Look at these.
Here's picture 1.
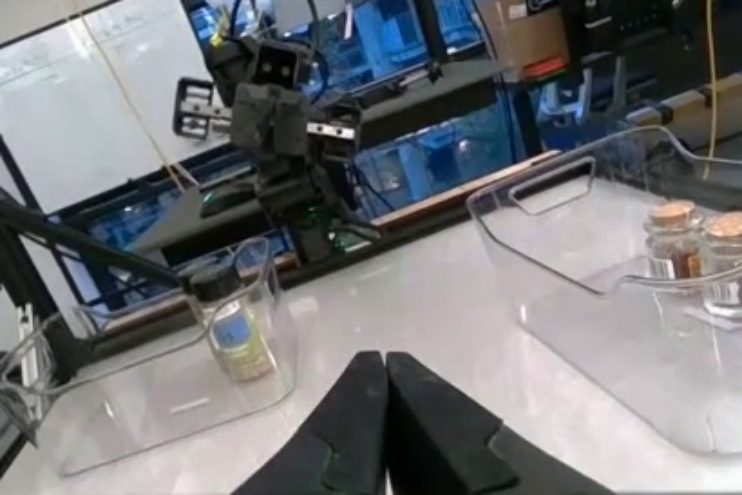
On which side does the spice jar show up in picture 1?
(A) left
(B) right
A

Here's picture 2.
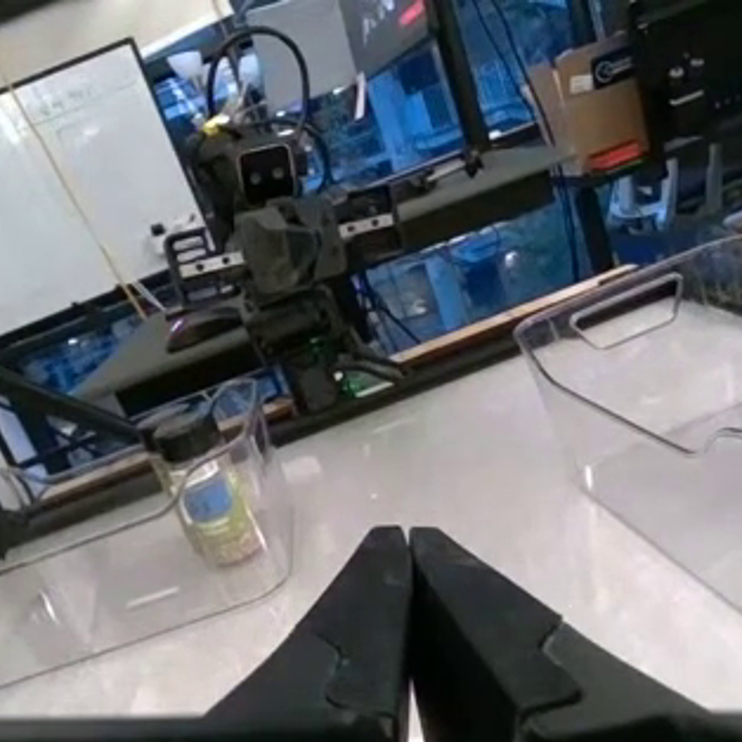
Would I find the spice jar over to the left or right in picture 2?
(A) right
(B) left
B

